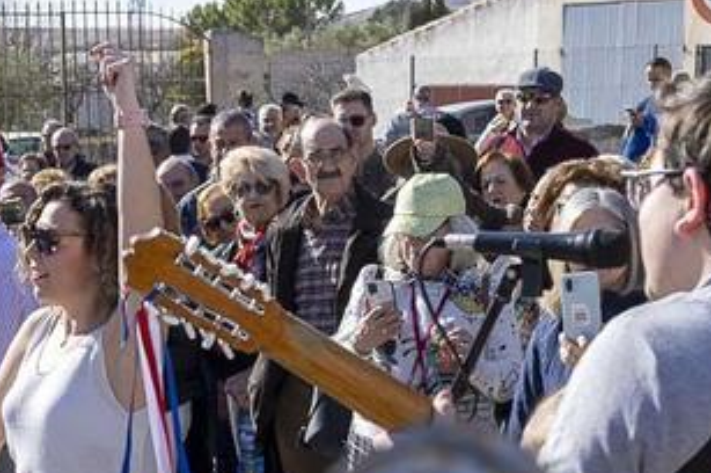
the acoustic guitar @ x=262, y=328 vs the point at x=401, y=302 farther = The point at x=401, y=302
deeper object, the point at x=93, y=346 vs the microphone @ x=550, y=246 = The point at x=93, y=346
the point at x=698, y=323 distance to camera = 2.61m
